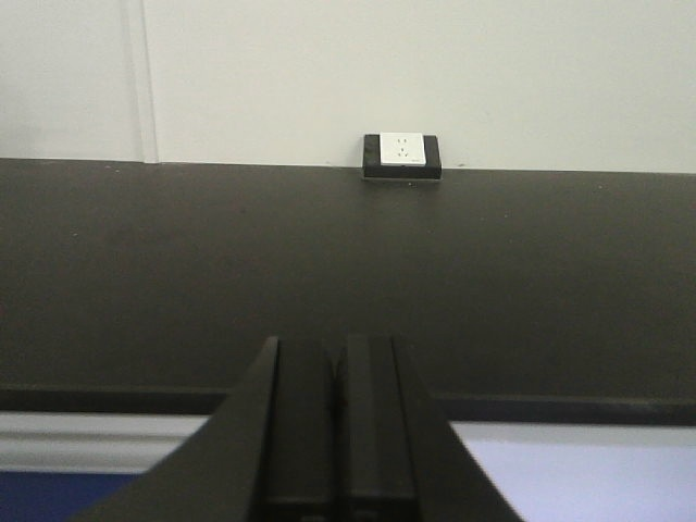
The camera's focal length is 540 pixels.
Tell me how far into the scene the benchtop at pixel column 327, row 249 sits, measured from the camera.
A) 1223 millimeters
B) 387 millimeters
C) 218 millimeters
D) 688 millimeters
D
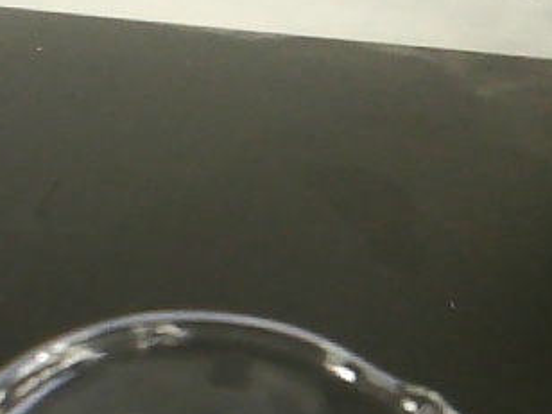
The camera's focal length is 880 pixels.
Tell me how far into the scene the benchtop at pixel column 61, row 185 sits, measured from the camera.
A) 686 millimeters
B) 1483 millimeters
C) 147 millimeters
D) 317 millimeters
A
